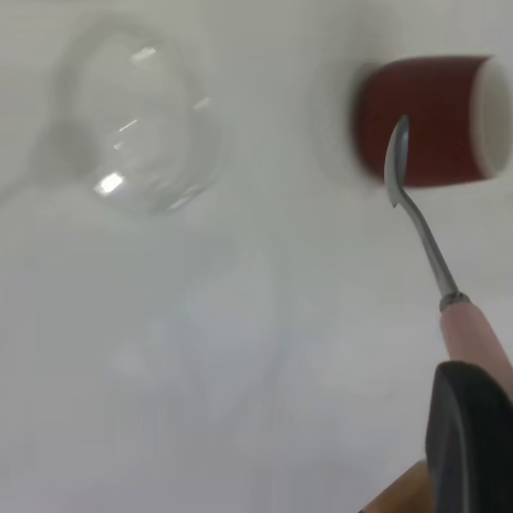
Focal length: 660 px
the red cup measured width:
0.111 m
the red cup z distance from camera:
0.418 m
